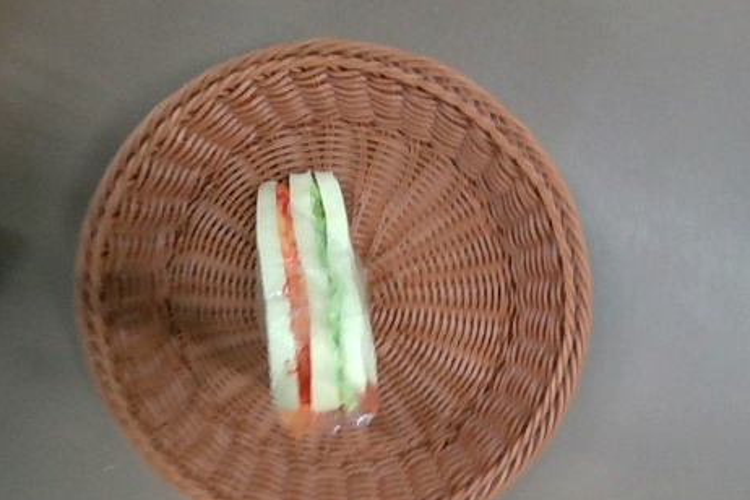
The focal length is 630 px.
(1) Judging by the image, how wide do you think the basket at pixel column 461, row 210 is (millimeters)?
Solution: Width-wise, the basket at pixel column 461, row 210 comes in at 291 mm.
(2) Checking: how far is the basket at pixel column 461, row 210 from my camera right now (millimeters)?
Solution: The z-distance from the camera to the basket at pixel column 461, row 210 is 391 mm.
